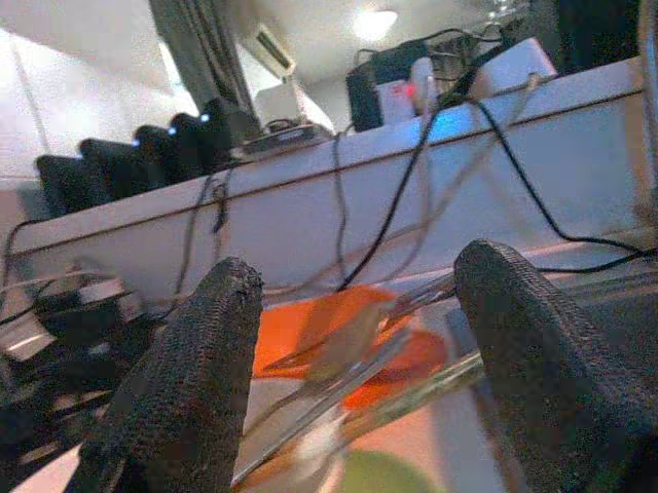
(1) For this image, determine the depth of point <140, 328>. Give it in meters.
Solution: Depth: 0.56 meters.
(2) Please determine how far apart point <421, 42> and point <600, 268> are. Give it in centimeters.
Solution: ~36 centimeters
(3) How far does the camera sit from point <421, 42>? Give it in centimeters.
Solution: Roughly 54 centimeters.
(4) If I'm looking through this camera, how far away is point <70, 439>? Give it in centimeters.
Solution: I'd estimate 36 centimeters.
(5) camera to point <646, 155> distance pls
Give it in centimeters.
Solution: Maybe 47 centimeters.
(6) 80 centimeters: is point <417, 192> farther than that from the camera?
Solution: No.
